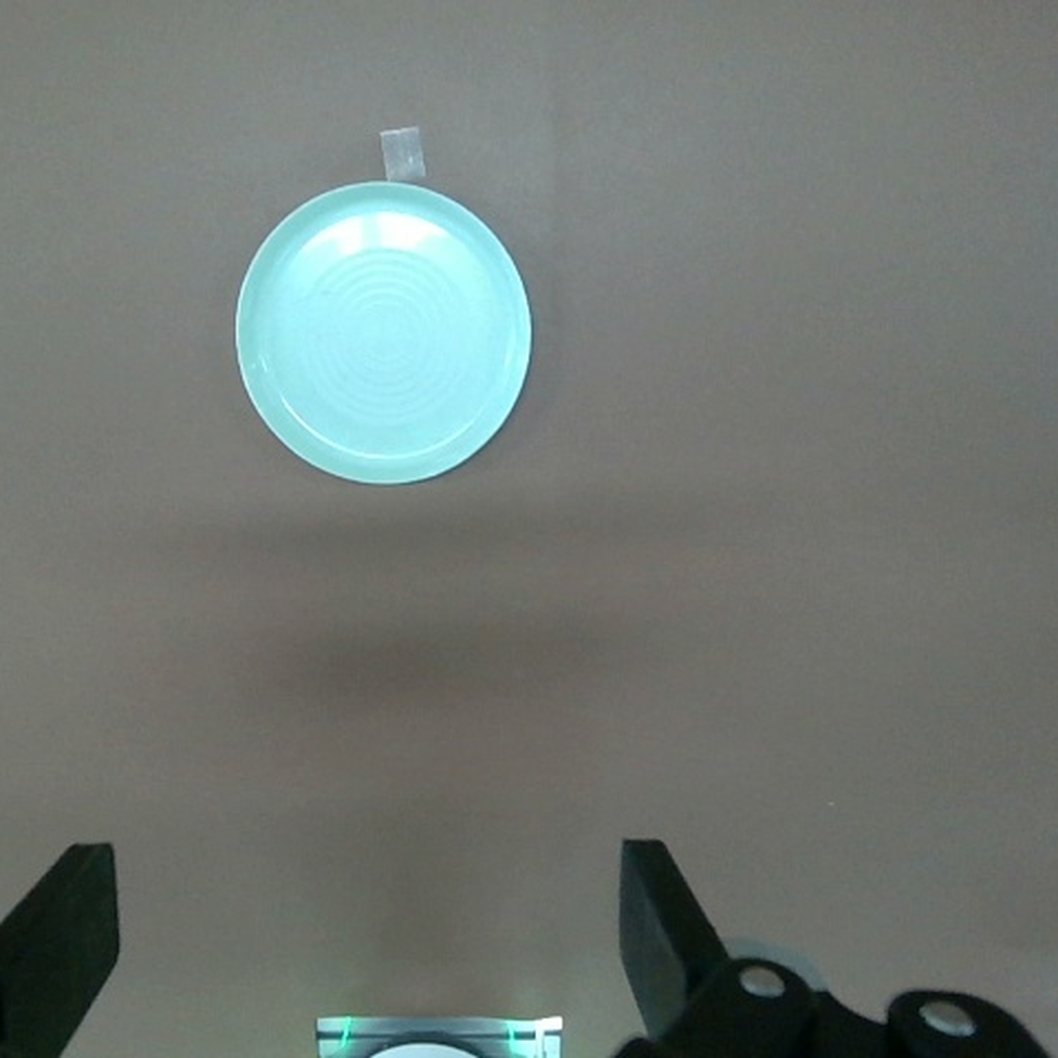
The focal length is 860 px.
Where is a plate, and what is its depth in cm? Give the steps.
Pixel: (384, 307)
Edge pixels: (383, 184), (383, 481)
Size in the image = 481 - 184 = 297 px
Actual size: about 18.4 cm
Distance = focal length * actual size / size in the image = 860 * 18.4 / 297 = 53.3 cm
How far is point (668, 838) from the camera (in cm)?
62.8
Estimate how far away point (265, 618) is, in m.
0.60
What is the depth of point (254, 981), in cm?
67.2
